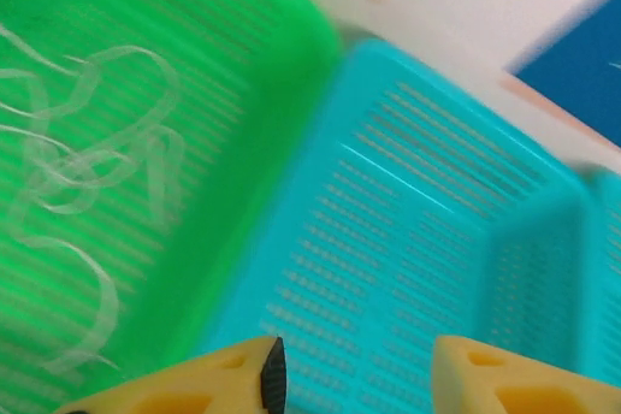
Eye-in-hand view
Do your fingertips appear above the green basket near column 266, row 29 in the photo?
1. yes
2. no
2. no
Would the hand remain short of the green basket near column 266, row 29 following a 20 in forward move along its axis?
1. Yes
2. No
2. No
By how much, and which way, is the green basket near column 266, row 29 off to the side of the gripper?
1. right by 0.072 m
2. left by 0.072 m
2. left by 0.072 m
